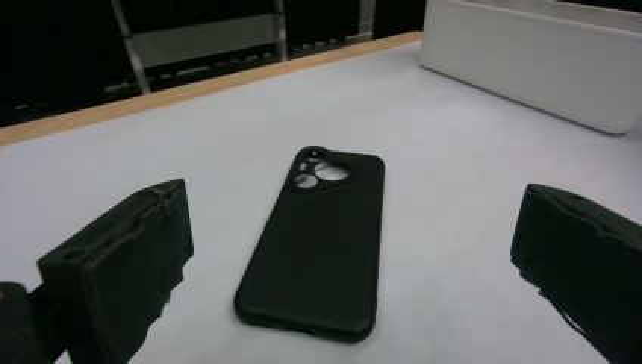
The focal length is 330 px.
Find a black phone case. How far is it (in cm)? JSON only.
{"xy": [306, 291], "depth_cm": 18.2}
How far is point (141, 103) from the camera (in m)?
0.432
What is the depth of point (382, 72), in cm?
46.7
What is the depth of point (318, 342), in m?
0.170
